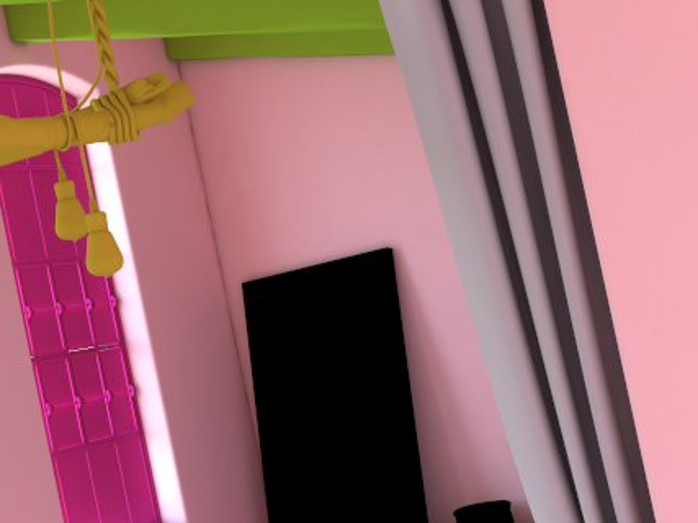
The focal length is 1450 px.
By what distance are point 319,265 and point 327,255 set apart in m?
0.09

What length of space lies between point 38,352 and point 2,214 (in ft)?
2.82

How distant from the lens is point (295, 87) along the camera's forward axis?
9.94 meters

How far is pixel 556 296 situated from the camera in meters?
3.13

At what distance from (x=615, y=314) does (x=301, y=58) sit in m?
7.25

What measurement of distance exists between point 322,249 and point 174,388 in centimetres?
141

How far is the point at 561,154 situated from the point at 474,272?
0.30 metres

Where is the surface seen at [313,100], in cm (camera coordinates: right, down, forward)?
(-25, -108, 988)

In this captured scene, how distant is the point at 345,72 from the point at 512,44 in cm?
685

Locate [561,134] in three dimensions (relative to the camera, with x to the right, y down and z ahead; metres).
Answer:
(0.43, -0.26, 3.09)

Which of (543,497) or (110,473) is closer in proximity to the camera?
(543,497)

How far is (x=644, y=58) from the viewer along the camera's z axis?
9.19 ft

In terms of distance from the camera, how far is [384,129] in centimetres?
966

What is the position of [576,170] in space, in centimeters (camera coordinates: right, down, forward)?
(46, -18, 307)

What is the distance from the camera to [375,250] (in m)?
9.66

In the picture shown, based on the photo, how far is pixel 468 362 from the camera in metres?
9.48

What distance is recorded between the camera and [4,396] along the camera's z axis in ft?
26.0

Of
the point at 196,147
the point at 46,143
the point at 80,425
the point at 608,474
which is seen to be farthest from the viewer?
the point at 196,147

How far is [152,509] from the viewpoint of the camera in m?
9.32

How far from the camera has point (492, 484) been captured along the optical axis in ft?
31.0

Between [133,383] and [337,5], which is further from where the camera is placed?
[133,383]

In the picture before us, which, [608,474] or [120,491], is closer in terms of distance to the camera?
[608,474]

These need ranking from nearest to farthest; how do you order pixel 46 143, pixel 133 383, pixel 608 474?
pixel 608 474, pixel 46 143, pixel 133 383
